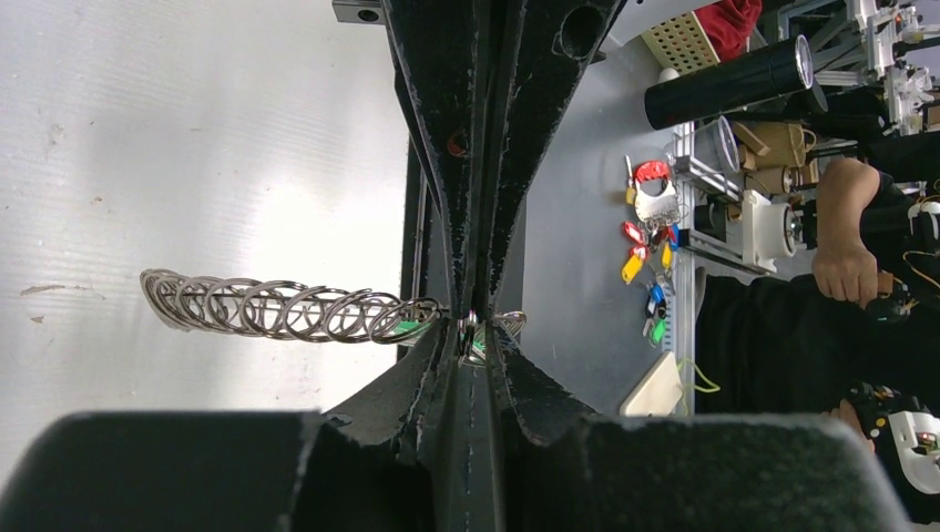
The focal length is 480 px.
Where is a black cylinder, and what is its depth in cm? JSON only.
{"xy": [768, 74], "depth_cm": 63.4}
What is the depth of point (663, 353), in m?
0.74
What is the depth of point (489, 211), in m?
0.12
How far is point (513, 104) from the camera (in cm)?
10.1
